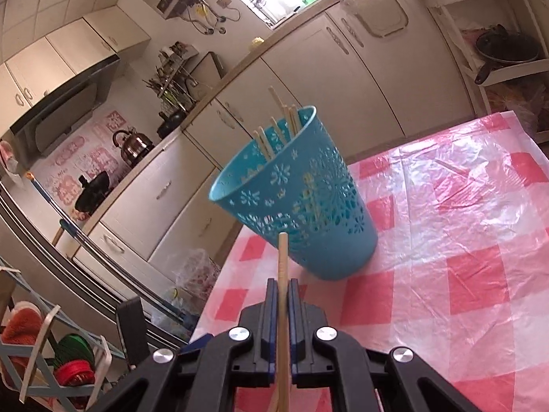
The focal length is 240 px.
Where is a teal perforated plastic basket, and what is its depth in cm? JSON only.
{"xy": [303, 196], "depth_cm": 19.5}
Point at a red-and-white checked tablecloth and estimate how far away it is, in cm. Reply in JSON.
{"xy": [481, 259], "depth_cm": 16.1}
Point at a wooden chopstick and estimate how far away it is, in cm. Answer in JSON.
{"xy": [283, 263], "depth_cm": 14.1}
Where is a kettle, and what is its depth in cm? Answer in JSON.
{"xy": [135, 146], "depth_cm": 135.4}
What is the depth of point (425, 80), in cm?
72.7
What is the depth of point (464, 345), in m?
0.129
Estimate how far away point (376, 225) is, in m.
0.282
